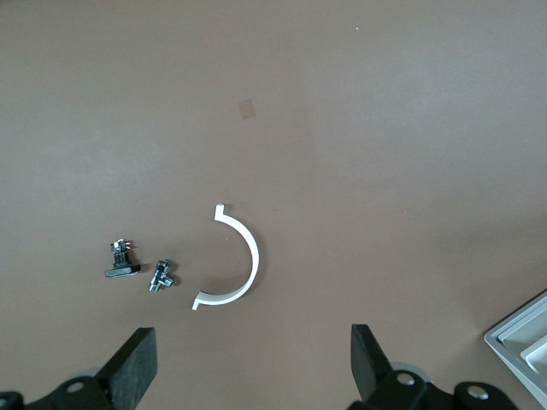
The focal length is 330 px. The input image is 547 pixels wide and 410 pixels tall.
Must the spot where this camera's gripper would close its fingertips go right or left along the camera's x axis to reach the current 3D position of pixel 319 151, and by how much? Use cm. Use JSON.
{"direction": "right", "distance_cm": 8.2}

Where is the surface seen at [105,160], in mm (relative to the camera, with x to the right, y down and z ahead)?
(-301, -86, 582)

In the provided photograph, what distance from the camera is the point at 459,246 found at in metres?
0.55

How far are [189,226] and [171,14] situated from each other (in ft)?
1.15

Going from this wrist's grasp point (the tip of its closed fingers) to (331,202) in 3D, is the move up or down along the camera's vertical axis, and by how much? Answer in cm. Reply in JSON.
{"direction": "up", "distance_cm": 7.2}

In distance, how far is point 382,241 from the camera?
563mm

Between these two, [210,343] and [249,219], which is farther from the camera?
[210,343]

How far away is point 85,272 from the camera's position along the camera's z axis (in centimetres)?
61.9

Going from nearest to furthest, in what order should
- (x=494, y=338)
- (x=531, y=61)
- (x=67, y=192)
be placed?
1. (x=531, y=61)
2. (x=494, y=338)
3. (x=67, y=192)

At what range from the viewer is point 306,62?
1.735 feet

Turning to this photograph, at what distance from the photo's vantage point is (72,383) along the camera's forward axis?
4.12 inches

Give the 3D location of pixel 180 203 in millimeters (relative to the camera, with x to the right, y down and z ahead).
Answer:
(-168, -9, 583)

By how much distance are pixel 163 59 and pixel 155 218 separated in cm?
27.1

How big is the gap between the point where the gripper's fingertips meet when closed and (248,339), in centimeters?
48.6

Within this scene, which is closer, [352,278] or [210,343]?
[352,278]

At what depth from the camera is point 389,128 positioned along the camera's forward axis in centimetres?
53.4

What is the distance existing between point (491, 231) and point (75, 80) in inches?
29.41

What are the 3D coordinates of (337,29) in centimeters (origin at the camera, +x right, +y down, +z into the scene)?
(9.6, -28.2, 51.7)

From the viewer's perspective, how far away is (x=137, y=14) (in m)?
0.54

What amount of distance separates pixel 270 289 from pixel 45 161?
46.7 centimetres

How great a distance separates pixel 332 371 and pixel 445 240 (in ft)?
1.03

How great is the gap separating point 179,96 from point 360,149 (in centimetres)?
31.5

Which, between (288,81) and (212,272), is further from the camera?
(212,272)

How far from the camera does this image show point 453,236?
1.809 ft

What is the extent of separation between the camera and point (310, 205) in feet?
1.85

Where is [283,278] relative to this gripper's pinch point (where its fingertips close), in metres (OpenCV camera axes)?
(0.023, 0.061, 0.425)

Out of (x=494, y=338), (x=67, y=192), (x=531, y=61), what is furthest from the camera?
(x=67, y=192)
